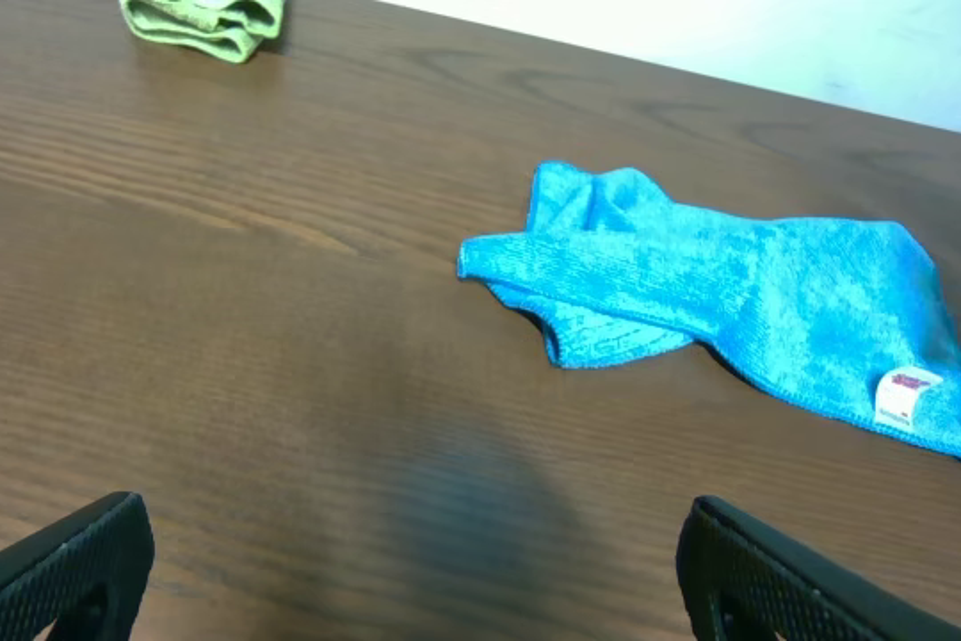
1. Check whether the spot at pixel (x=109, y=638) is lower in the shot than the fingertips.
yes
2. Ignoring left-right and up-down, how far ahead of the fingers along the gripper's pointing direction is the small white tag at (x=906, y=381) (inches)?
7
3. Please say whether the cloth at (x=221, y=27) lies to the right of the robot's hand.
no
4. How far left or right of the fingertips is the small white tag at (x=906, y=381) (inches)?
right: 10
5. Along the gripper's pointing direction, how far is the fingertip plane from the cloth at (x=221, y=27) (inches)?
15
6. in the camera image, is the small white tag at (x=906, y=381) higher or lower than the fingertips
higher
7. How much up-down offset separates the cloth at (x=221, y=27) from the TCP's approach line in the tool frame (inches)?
up: 3
